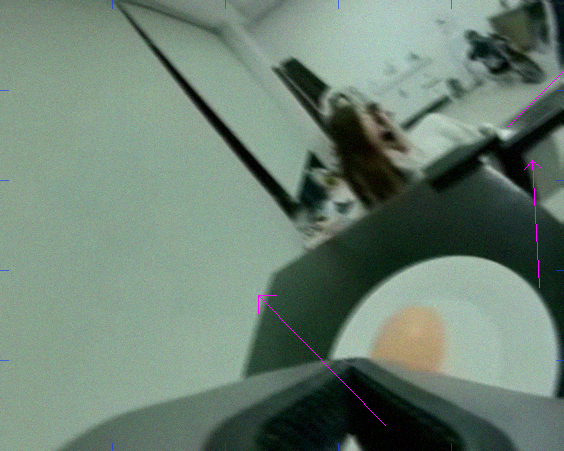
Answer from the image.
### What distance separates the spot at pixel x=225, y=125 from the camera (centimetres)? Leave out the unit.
169

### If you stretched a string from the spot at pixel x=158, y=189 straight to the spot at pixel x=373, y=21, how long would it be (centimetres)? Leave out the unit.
409

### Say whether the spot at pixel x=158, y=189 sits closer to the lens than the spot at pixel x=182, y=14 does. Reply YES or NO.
YES

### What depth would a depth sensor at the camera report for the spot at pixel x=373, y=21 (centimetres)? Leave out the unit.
321

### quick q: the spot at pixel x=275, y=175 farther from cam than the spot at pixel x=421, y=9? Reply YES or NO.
NO

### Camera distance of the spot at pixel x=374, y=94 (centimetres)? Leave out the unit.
367

